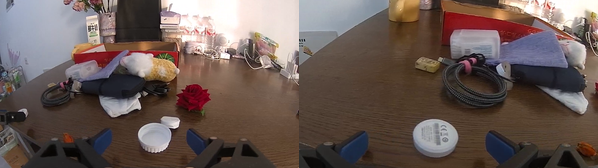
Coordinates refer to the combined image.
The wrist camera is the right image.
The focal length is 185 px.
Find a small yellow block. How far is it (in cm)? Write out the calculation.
Position in the image: (426, 64)
Endpoints: (415, 61), (439, 68)
Size in the image = √((439 - 415)² + (68 - 61)²) = 25 px
Physical size ≈ 3.6 cm
Depth = focal length × physical size / size in the image = 185 × 3.6 / 25 = 26.6 cm
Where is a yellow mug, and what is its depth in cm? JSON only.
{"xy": [404, 7], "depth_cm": 49.3}
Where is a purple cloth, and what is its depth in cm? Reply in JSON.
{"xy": [534, 50], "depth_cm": 28.2}
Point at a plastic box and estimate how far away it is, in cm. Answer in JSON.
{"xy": [475, 43], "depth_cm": 28.6}
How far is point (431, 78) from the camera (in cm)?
26.2
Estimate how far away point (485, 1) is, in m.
0.678
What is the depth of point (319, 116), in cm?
17.8
